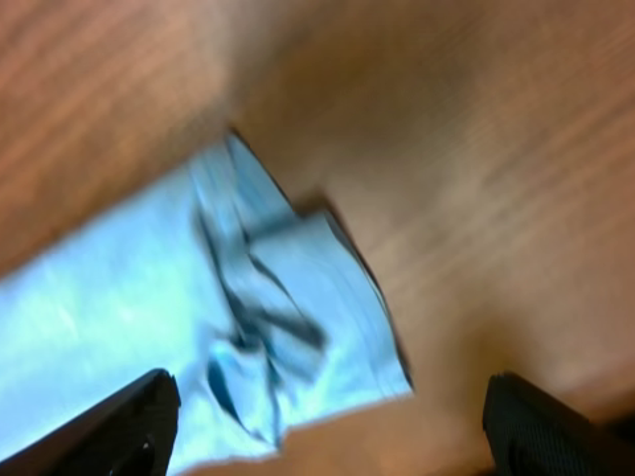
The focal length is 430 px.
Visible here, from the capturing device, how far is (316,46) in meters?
0.155

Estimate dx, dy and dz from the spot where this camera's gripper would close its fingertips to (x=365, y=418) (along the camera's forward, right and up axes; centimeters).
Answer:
(17.0, 2.7, -7.7)

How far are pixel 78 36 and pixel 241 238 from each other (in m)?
0.098

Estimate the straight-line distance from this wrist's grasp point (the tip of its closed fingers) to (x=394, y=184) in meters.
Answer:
0.110

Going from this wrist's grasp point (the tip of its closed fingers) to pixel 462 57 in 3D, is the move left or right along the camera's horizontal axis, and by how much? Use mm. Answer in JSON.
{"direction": "right", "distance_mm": 51}

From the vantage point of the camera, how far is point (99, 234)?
0.641 ft

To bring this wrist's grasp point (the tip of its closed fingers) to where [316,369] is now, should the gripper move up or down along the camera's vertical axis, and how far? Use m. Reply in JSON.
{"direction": "down", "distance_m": 0.039}

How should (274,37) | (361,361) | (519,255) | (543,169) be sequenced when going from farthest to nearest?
(361,361), (519,255), (543,169), (274,37)

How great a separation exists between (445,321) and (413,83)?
0.124m

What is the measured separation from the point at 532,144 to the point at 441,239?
5.6cm

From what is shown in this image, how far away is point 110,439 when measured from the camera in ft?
0.226

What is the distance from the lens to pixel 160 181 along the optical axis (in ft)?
0.598

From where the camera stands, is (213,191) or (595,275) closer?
(213,191)

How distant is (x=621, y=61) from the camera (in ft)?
0.516

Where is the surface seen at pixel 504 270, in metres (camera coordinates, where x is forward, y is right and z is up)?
(0.207, 0.092, -0.016)

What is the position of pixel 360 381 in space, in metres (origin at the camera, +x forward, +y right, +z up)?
(0.247, 0.025, -0.083)

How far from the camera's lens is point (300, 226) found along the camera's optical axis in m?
0.194

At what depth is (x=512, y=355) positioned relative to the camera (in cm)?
23.7

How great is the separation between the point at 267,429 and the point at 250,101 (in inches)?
7.69

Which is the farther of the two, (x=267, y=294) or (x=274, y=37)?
(x=267, y=294)

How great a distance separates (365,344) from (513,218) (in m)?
0.100

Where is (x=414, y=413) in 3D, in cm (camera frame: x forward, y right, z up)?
(26.2, 6.0, -10.8)

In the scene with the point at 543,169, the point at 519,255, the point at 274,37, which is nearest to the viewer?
the point at 274,37

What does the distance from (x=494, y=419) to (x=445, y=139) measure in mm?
116

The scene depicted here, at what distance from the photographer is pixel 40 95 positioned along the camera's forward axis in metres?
0.164

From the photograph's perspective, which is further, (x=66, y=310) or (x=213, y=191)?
(x=66, y=310)

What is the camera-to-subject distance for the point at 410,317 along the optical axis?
8.76 inches
